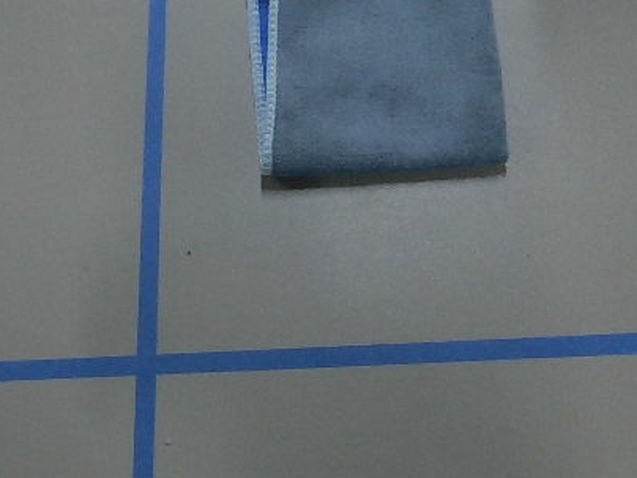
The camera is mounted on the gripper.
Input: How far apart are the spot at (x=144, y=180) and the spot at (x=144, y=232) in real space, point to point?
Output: Just about 2.9 cm.
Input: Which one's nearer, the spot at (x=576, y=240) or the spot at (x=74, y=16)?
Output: The spot at (x=576, y=240) sits closer.
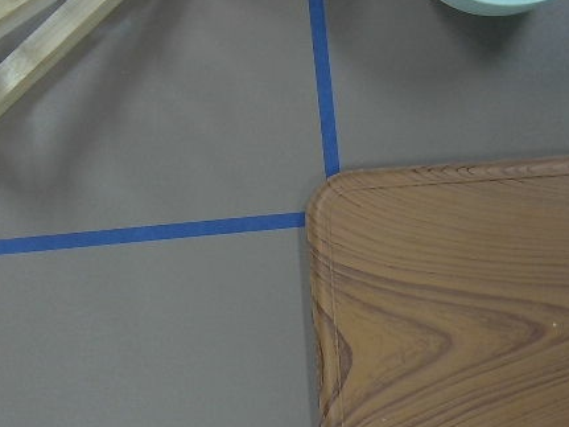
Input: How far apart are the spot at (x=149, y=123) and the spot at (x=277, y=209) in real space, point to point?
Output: Just about 10.6 cm.
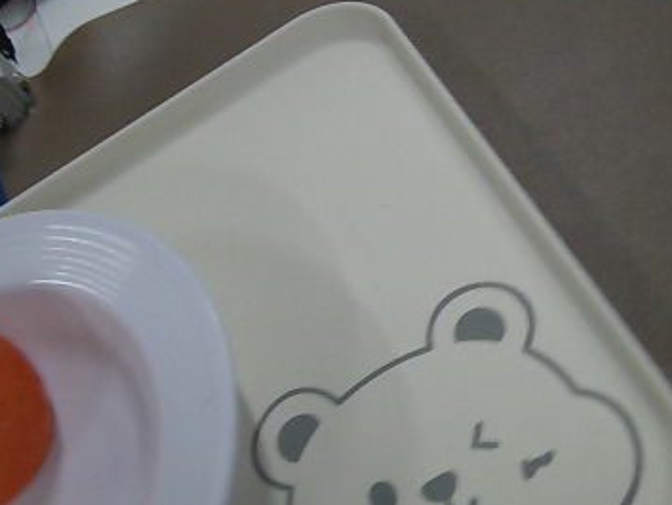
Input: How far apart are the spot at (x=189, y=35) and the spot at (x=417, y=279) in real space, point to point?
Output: Just about 19.0 cm.
